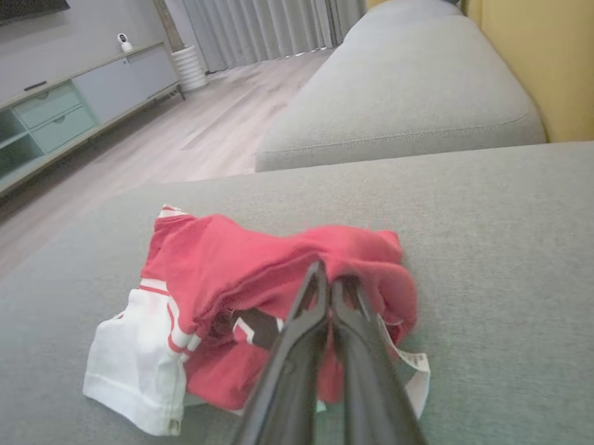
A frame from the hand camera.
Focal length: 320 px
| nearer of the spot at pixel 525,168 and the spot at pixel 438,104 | the spot at pixel 525,168 |
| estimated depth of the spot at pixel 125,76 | 259.0 cm |
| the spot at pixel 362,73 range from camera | 82.3 cm |
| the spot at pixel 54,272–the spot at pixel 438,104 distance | 65.5 cm |
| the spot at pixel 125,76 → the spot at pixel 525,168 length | 293.0 cm |
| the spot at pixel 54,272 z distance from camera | 43.8 cm |
